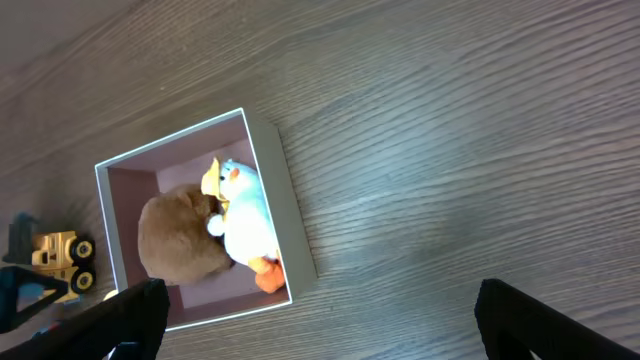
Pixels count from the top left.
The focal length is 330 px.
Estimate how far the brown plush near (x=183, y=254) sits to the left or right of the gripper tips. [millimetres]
Left 145 millimetres
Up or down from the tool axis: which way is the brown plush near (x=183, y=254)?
Down
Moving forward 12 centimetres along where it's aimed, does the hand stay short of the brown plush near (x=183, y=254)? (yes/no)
Yes
